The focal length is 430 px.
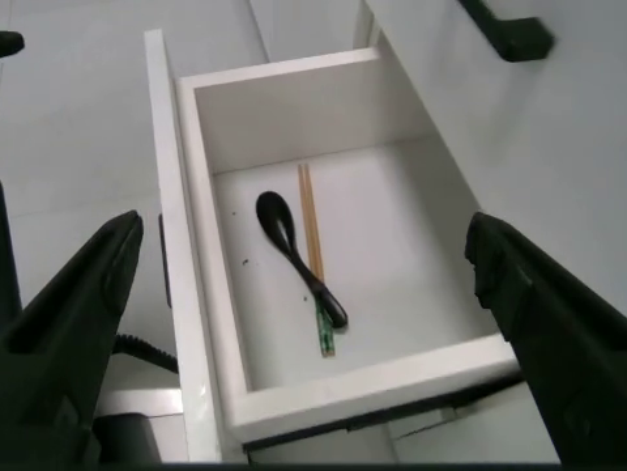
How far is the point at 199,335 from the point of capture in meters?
0.256

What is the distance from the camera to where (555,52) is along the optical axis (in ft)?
0.749

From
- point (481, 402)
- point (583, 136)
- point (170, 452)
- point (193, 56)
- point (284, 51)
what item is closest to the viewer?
point (583, 136)

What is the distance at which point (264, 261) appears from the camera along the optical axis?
479mm

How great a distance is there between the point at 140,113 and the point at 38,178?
0.290 metres

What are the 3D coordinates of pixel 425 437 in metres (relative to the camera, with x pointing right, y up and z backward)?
(0.125, -0.230, -0.495)

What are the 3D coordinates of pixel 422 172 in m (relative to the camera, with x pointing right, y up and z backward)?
(0.134, 0.079, -0.544)

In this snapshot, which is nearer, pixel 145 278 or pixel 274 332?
pixel 274 332

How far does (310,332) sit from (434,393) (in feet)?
0.443

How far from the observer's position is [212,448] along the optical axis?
22.3 centimetres

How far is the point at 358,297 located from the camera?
45.8 cm

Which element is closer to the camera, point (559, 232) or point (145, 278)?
point (559, 232)

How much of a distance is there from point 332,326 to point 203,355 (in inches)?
8.09

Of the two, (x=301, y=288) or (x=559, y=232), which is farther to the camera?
(x=301, y=288)

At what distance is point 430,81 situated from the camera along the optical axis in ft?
1.142

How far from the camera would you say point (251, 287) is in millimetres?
463

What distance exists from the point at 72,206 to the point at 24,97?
0.411m

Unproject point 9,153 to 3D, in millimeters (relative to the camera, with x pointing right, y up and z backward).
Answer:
(-745, 201, -973)

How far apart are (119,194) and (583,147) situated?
0.908 m

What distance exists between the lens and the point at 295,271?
47.3 cm

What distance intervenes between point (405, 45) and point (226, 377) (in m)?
0.309

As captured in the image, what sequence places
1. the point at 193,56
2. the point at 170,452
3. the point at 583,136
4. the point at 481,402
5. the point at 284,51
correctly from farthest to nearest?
the point at 193,56 → the point at 284,51 → the point at 170,452 → the point at 481,402 → the point at 583,136

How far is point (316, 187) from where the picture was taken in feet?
1.731
